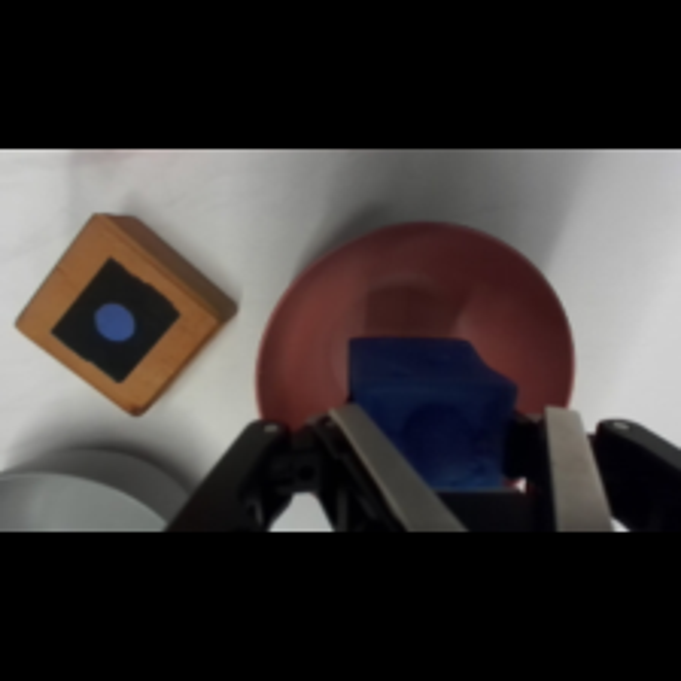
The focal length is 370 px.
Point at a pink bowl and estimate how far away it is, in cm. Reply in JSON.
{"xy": [424, 281], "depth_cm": 24.0}
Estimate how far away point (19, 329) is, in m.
0.212
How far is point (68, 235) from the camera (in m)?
0.234
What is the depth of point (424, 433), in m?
0.124
